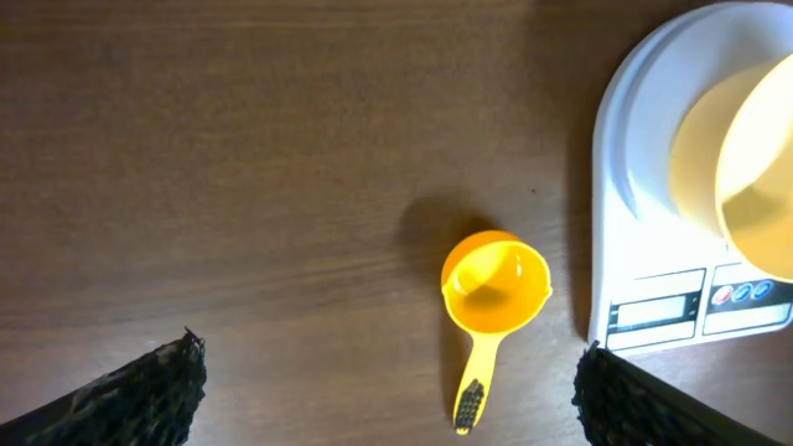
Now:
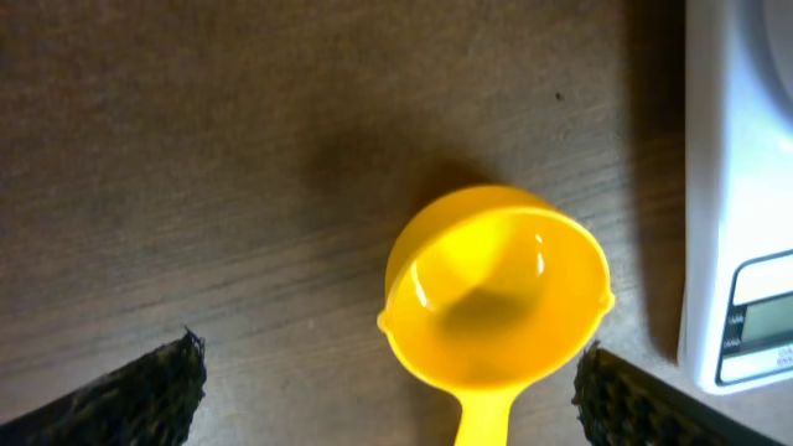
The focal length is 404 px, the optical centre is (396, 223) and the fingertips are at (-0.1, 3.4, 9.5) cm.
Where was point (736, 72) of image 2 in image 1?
[607, 190]
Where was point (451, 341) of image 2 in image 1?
[471, 309]
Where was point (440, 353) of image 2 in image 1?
[465, 314]
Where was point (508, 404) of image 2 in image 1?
[497, 344]
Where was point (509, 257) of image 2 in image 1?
[502, 268]
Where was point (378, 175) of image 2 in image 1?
[442, 219]
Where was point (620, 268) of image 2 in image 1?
[560, 282]
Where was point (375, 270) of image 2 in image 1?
[433, 269]
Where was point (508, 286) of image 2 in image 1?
[500, 284]
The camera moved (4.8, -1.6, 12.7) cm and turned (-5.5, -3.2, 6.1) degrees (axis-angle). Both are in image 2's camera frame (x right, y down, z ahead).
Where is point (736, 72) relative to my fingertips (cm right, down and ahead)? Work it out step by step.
Match in image 1: (607, 190)
Lens distortion: small
Without the rotation = (607, 190) rotated by (5.5, 3.2, -6.1) degrees = (633, 124)
Shift in x = 633 - 736 = -103 px
Pixels from centre = 633 - 396 = 237 px
Depth = (focal length · move right - pixels from centre · move ahead) / shift = (404 · 4.8 - 237 · 12.7) / (-103) = (1939.2 - 3009.9) / (-103) = -1070.7 / (-103) = 10.4 cm
Right of the camera ≈ 8.9 cm
Down from the camera ≈ -4.0 cm
From the fingertips = (right, down, depth) - fingertips = (8.9, -4.0, 10.4) - (-0.1, 3.4, 9.5) = (9.0, -7.4, 0.9) cm
Between the fingers? no
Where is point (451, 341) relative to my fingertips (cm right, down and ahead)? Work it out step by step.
Match in image 1: (471, 309)
Lens distortion: small
Without the rotation = (471, 309) rotated by (5.5, 3.2, -6.1) degrees = (500, 260)
Shift in y = 260 - 341 = -81 px
Pixels from centre = 260 - 223 = 37 px
Depth = (focal length · move down - pixels from centre · move ahead) / shift = (404 · (-1.6) - 37 · 12.7) / (-81) = (-646.4 - 469.9) / (-81) = -1116.3 / (-81) = 13.8 cm
Right of the camera = (x - centre x) · depth / focal length = (451 - 396) · 13.8 / 404 = 1.9 cm
Down from the camera = (y - centre y) · depth / focal length = (341 - 223) · 13.8 / 404 = 4.0 cm
From the fingertips = (right, down, depth) - fingertips = (1.9, 4.0, 13.8) - (-0.1, 3.4, 9.5) = (2.0, 0.6, 4.3) cm
Between the fingers? no
